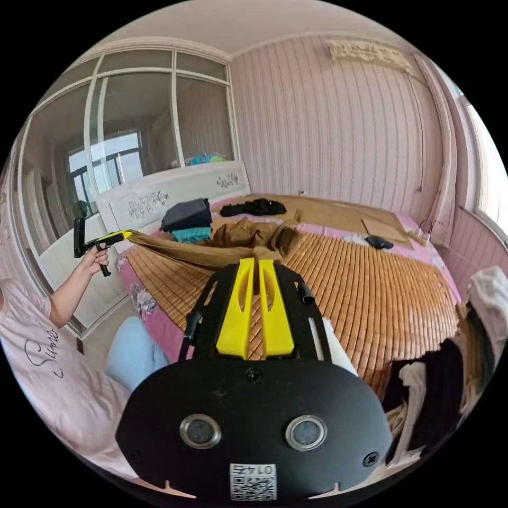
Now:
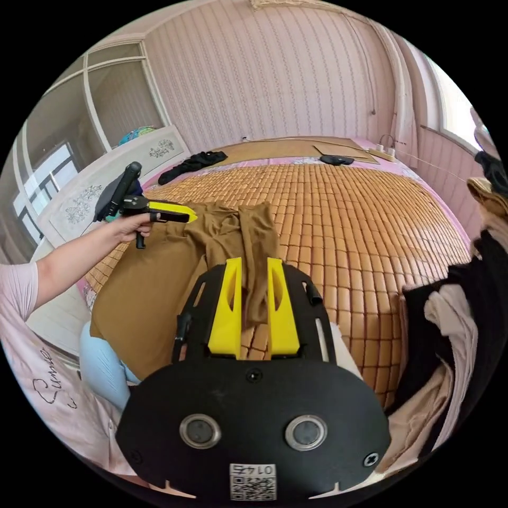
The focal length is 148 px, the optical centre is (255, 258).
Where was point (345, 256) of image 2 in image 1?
[364, 332]
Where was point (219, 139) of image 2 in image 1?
[279, 187]
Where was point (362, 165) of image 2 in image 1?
[399, 251]
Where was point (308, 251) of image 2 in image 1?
[342, 324]
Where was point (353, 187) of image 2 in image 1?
[386, 276]
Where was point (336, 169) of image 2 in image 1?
[377, 254]
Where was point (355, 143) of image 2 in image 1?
[398, 220]
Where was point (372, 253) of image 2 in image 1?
[382, 333]
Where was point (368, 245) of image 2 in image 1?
[381, 327]
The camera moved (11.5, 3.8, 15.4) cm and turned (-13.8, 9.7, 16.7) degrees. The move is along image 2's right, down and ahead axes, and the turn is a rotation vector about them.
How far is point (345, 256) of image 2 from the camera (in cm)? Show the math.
Match in image 1: (364, 332)
Lens distortion: too large to triangulate
Depth ≈ 25.7 cm
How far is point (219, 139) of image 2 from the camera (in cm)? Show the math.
Match in image 1: (279, 187)
Lens distortion: too large to triangulate
Depth ≈ 136.8 cm
